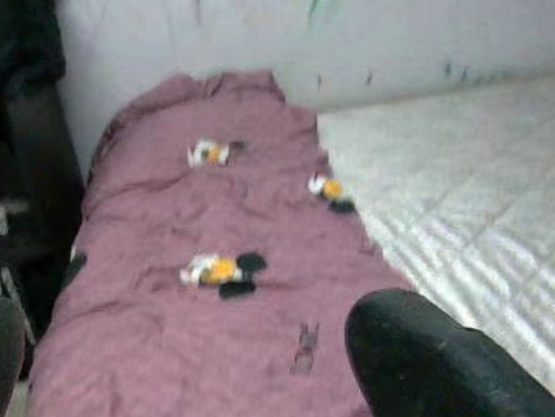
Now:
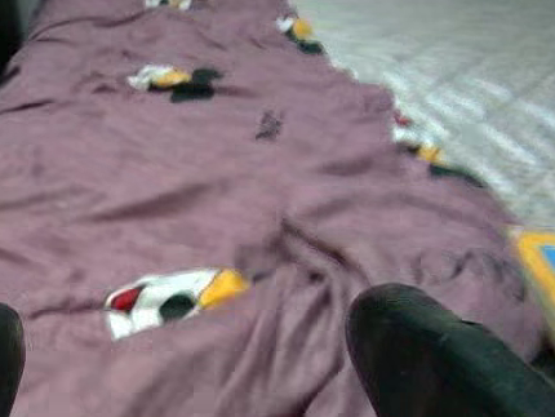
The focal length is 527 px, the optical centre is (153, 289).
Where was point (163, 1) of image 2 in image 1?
[204, 153]
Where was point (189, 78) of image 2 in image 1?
[233, 272]
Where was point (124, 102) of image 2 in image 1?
[179, 301]
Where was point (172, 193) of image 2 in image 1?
out of view
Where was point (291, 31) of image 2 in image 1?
[322, 193]
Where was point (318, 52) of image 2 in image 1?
[349, 211]
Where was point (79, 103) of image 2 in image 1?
[140, 304]
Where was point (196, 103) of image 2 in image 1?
[241, 302]
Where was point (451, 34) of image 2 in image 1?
[478, 164]
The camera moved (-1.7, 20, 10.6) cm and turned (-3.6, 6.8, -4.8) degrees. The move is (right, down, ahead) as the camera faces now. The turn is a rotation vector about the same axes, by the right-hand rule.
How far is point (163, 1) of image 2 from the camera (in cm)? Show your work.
Match in image 1: (204, 153)
Lens distortion: small
Corrected for the turn = (204, 153) rotated by (3.6, -6.8, 4.8) degrees = (154, 120)
Shift in y = 120 - 1 = 119 px
Pixels from centre = 120 - 289 = -169 px
Depth = (focal length · move down - pixels from centre · move ahead) / shift = (527 · 20 - (-169) · 10.6) / 119 = (10540 - (-1791.4)) / 119 = 12331.4 / 119 = 103.6 cm
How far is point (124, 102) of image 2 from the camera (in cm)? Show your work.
Match in image 1: (179, 301)
Lens distortion: small
Corrected for the turn = (179, 301) rotated by (3.6, -6.8, 4.8) degrees = (117, 267)
Shift in y = 267 - 102 = 165 px
Pixels from centre = 267 - 289 = -22 px
Depth = (focal length · move down - pixels from centre · move ahead) / shift = (527 · 20 - (-22) · 10.6) / 165 = (10540 - (-233.2)) / 165 = 10773.2 / 165 = 65.3 cm
